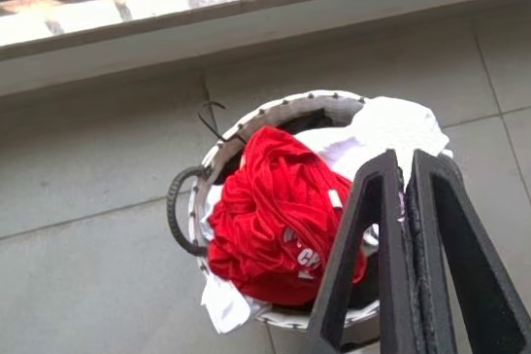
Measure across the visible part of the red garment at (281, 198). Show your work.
True size ≈ 23.9 cm
Edge pixels: (249, 296), (300, 142)
Size in the image = √((300 − 249)² + (296 − 142)²) = 162 px
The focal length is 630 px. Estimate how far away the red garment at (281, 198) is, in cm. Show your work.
Distance from the camera = focal length × true size / size in the image = 630 × 23.9 / 162 = 92.9 cm
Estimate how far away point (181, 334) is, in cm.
125.3
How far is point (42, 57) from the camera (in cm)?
109.1
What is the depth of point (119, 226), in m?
1.269
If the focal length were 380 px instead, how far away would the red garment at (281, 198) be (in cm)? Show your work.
Distance from the camera = focal length × true size / size in the image = 380 × 23.9 / 162 = 56.1 cm
